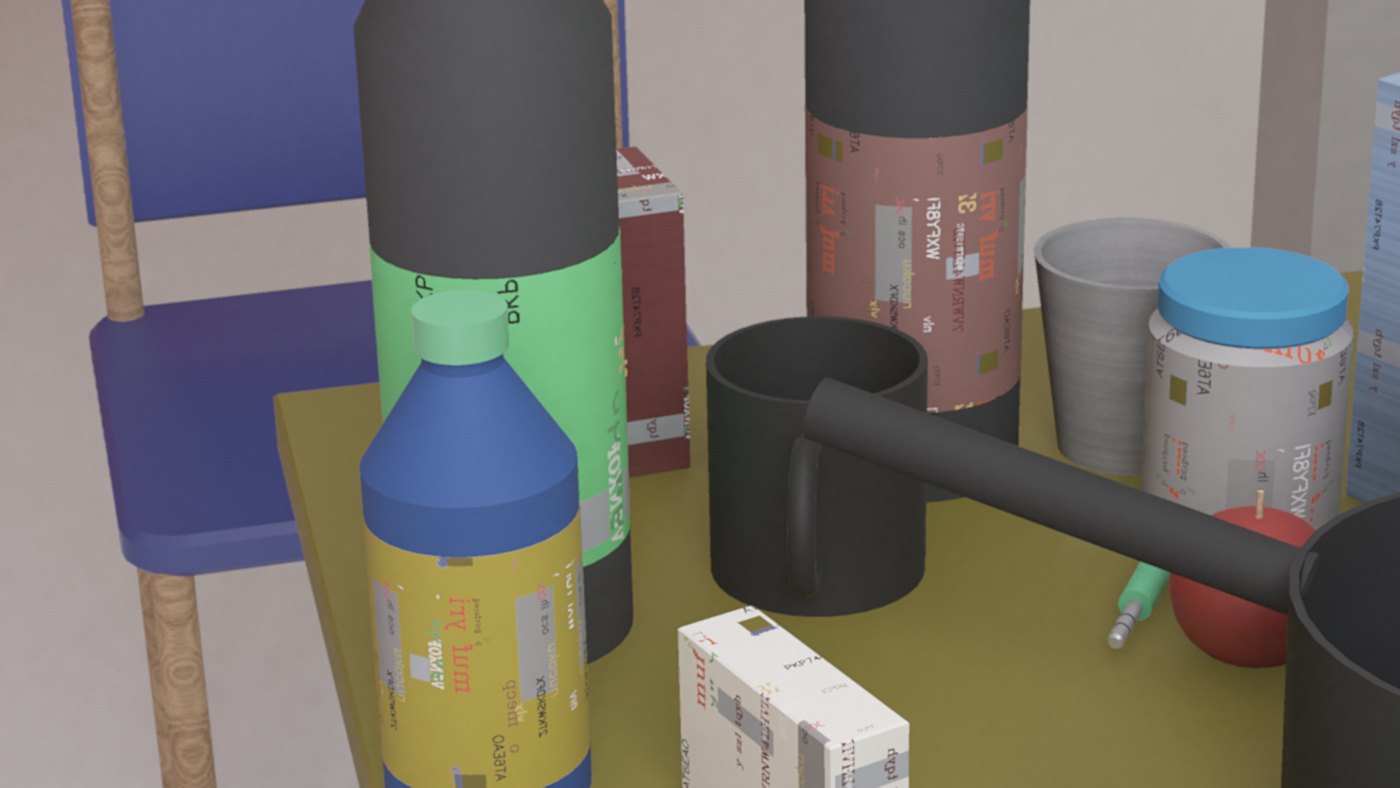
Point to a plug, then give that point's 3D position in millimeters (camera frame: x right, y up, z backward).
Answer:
(1137,601), at (161, -77, -1036)

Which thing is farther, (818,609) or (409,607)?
(818,609)

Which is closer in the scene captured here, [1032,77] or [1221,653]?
[1221,653]

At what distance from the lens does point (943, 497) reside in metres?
1.14

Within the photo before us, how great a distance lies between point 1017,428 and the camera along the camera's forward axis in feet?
3.80

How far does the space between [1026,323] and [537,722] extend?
18.44 inches

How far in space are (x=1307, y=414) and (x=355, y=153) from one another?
1213 mm

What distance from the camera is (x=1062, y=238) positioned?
3.841ft

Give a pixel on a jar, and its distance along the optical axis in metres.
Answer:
[1248,383], 1.049 metres

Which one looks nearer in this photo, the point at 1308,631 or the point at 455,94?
the point at 1308,631

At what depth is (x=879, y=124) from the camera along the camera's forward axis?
1074 millimetres

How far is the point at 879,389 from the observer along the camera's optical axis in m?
1.09

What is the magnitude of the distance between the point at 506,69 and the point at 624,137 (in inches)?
50.54

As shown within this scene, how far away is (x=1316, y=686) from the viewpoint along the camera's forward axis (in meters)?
0.84

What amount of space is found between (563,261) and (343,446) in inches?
10.74

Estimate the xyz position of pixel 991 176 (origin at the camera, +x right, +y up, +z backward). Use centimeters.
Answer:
(11.3, 8.4, -108.9)

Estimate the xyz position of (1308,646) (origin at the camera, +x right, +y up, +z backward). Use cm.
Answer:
(18.2, -7.5, -83.9)

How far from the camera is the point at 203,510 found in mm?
1840

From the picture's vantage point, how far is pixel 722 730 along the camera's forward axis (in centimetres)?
89.3
